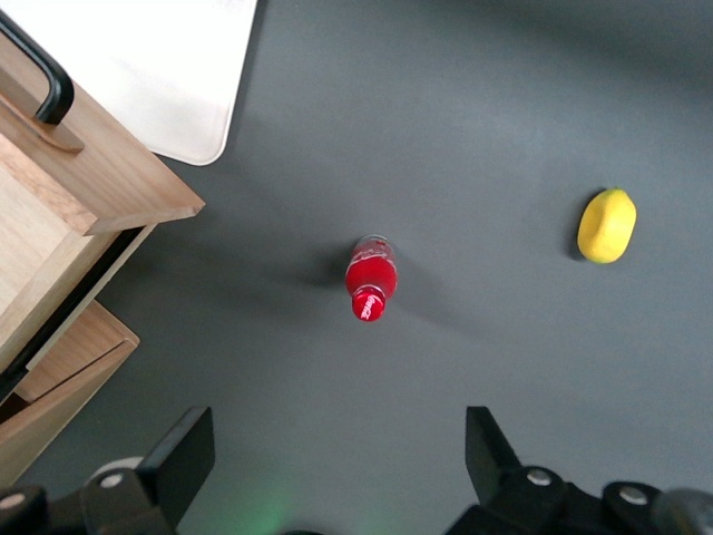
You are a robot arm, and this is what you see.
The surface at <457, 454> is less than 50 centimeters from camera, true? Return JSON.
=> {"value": false}
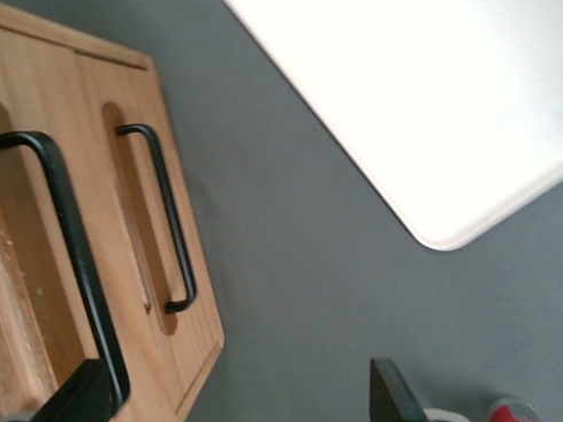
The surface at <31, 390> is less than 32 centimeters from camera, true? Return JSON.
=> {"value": true}
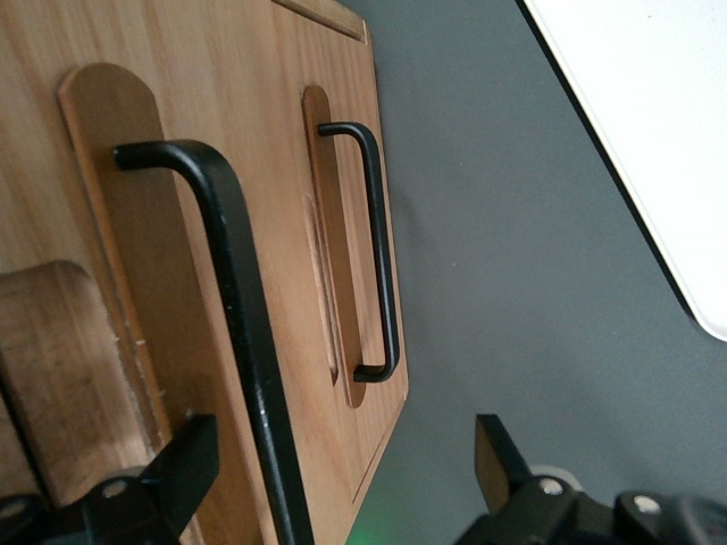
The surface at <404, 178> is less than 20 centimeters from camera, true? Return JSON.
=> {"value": false}
